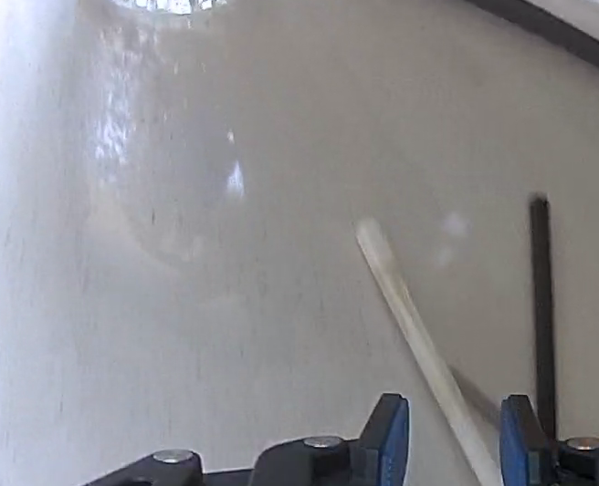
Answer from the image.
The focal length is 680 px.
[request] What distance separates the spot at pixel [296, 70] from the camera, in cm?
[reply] 24.8cm
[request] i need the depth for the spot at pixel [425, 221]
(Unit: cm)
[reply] 23.1cm
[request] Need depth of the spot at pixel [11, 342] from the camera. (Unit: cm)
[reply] 18.4cm
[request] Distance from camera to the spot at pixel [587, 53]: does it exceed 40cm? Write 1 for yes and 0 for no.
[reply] 0
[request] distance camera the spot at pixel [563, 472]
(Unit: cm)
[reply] 9.6cm
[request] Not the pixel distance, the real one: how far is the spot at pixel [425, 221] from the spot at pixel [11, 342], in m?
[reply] 0.140m
